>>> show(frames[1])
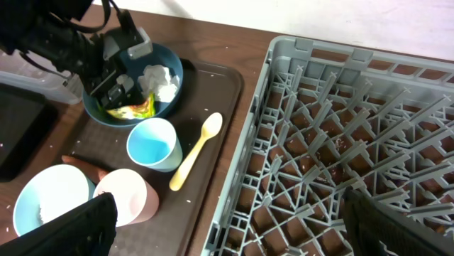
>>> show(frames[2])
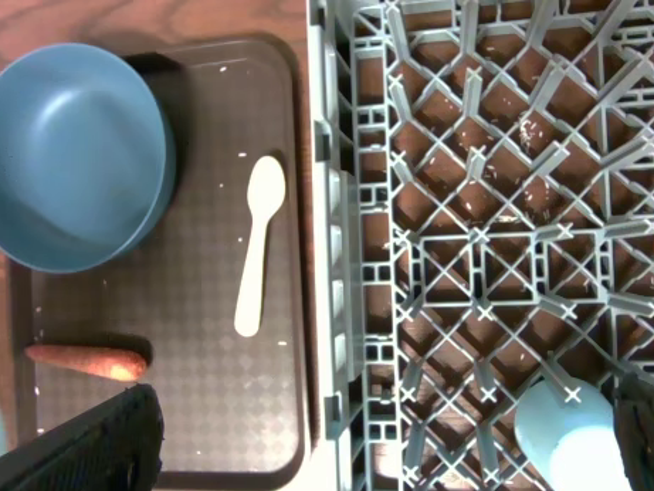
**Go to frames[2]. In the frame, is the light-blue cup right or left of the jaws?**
right

